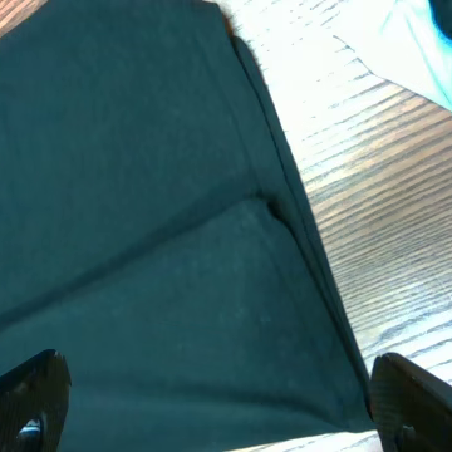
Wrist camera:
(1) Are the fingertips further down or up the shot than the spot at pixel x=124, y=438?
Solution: up
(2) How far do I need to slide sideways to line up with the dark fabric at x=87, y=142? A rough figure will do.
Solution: left: 9 cm
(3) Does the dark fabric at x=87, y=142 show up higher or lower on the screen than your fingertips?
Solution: higher
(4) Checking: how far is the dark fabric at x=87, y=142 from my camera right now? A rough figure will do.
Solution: 27 cm
